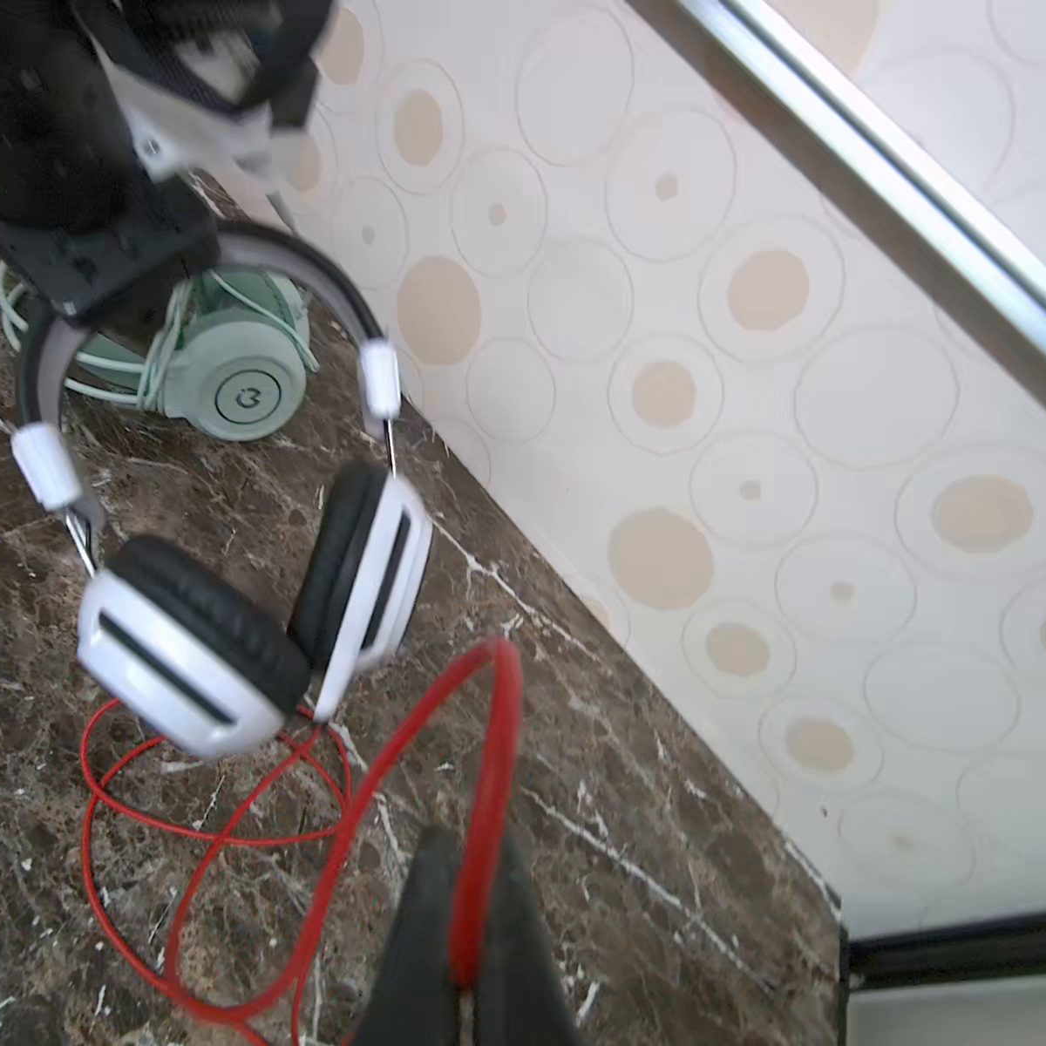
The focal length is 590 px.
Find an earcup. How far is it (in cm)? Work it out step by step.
Position in the image: (150, 564)
Endpoints: (126, 541), (305, 689)
Size in the image = √((305 − 126)² + (689 − 541)²) = 232 px
Real size ≈ 8.5 cm
Depth = focal length × real size / size in the image = 590 × 8.5 / 232 = 21.6 cm
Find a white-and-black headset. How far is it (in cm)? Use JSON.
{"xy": [185, 651], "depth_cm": 21.1}
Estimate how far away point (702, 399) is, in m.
0.521
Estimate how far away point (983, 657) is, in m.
0.473
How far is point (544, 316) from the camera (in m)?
0.569
